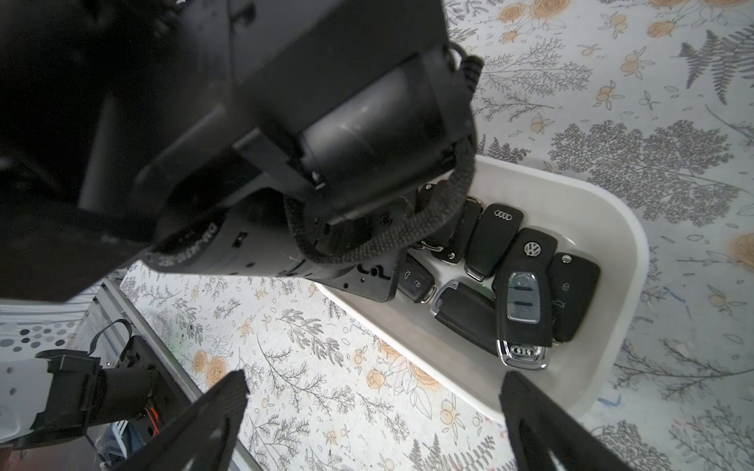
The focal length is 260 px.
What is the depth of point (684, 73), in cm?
23.8
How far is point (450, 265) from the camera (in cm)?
27.0
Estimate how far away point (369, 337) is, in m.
0.285
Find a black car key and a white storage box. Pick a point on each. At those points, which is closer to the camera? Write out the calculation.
Black car key: pixel (501, 219), depth ≈ 24.4 cm
White storage box: pixel (569, 208), depth ≈ 20.8 cm
Compare the depths: 20.8 < 24.4
Closer: white storage box
